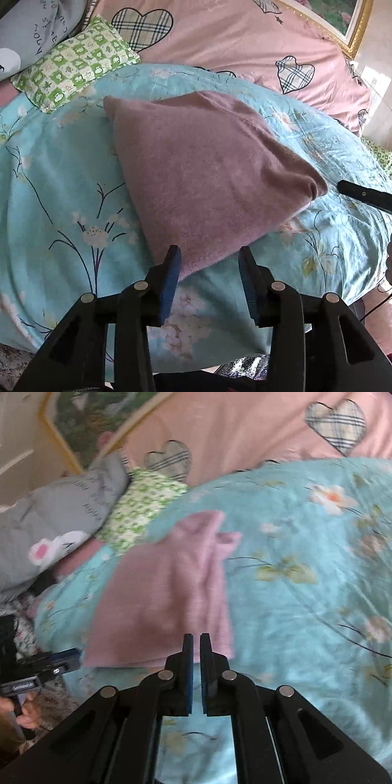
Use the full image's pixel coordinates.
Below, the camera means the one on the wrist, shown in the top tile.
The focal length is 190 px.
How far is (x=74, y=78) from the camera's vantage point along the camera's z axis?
340mm

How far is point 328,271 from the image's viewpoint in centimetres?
19.3

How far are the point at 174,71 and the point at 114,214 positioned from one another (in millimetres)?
507

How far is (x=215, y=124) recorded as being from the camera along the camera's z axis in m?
0.24

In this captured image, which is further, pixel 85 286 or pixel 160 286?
pixel 85 286

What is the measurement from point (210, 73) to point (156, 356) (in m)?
0.70

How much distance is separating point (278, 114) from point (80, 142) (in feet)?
1.77

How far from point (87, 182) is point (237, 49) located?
0.60 metres

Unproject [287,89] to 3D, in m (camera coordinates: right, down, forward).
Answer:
(0.388, -0.468, 0.643)

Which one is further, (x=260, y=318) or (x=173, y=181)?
(x=173, y=181)

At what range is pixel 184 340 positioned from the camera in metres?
0.13

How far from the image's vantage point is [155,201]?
16.5 centimetres

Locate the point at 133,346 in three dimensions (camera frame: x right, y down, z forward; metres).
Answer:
(-0.022, 0.049, 0.044)

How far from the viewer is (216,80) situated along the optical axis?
0.51m

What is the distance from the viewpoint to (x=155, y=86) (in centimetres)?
41.7

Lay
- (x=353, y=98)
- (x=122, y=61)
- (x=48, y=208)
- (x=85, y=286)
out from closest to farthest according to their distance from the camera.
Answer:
(x=85, y=286)
(x=48, y=208)
(x=122, y=61)
(x=353, y=98)

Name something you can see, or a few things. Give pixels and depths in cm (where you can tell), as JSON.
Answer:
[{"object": "green checked pillow", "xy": [77, 63]}, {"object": "teal floral quilt", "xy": [47, 187]}, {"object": "grey printed pillow", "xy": [23, 32]}, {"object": "small mauve-pink fuzzy garment", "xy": [204, 178], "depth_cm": 18.6}]

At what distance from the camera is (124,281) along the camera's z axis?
0.14m
